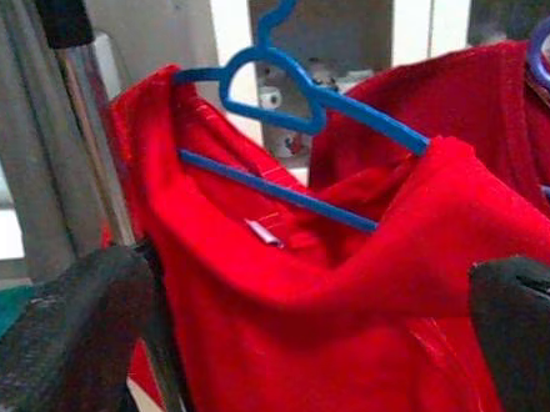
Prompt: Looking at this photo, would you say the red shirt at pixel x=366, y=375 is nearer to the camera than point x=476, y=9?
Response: yes

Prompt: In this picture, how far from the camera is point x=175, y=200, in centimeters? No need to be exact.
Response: 32 centimeters

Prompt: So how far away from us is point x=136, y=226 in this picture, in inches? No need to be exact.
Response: 12 inches

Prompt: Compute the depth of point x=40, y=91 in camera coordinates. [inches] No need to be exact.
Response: 45 inches

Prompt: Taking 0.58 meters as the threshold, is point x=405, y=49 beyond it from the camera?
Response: yes

